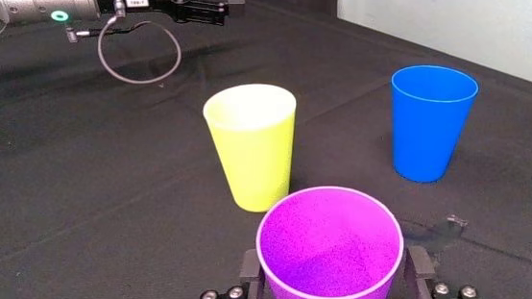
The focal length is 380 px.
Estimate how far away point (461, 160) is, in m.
0.340
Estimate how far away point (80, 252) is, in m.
0.262
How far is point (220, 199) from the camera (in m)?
0.304
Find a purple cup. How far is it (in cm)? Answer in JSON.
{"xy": [331, 260], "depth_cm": 21.0}
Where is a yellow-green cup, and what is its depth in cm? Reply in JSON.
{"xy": [252, 144], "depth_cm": 24.2}
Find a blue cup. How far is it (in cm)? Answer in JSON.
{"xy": [431, 120], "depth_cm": 27.3}
